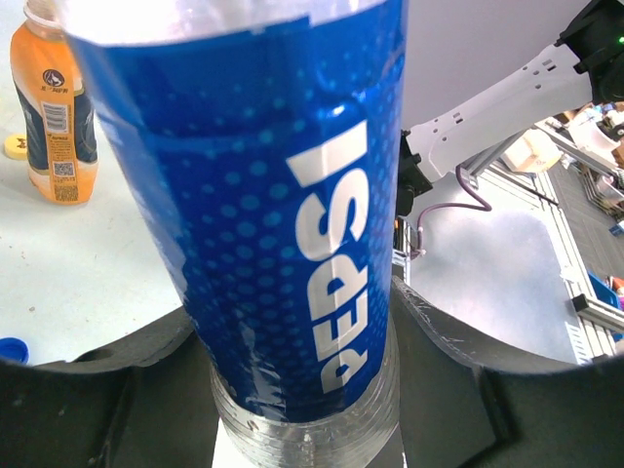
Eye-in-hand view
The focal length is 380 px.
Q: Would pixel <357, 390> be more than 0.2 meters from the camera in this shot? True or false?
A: False
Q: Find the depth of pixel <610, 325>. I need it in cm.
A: 72.0 centimeters from the camera.
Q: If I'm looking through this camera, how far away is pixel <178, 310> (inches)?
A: The depth is 4.3 inches.
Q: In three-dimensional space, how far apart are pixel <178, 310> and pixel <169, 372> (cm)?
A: Straight line: 2.8 centimeters.
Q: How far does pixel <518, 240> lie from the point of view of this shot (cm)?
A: About 77.2 centimeters from the camera.
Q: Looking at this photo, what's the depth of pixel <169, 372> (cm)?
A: 8.4 centimeters or so.
